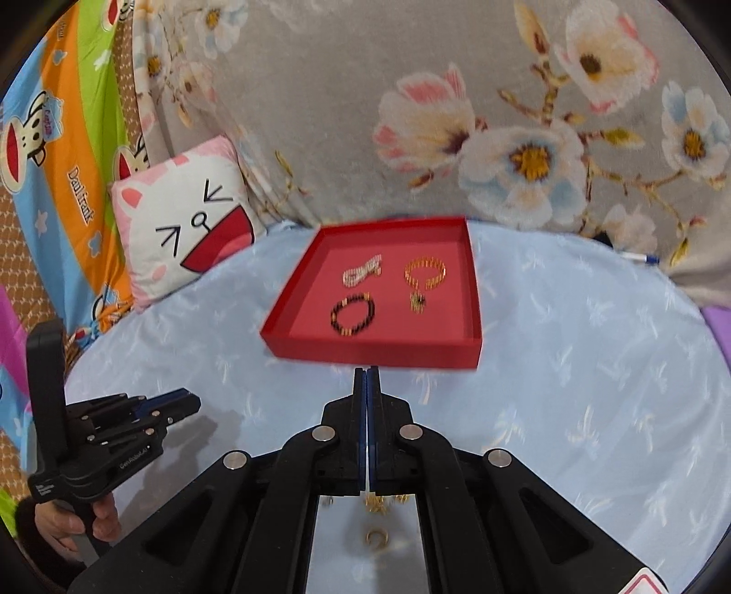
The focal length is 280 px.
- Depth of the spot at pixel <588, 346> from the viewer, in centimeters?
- Roughly 25.8 centimeters.
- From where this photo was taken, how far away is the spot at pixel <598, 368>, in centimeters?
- I'd say 23.7 centimeters.
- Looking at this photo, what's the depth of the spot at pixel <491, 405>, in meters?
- It's roughly 0.243 meters from the lens.
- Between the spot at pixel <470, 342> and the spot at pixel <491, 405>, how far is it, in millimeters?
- Somewhere around 67 millimeters.
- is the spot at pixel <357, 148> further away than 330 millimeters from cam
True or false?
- true
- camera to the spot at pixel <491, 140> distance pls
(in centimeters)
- 34.5 centimeters or so.
